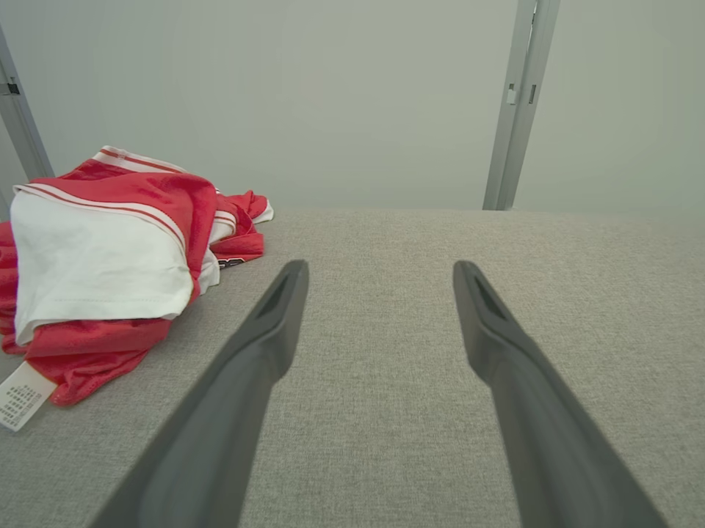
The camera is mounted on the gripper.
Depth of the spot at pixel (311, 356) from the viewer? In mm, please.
252
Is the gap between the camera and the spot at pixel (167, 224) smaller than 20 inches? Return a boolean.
True
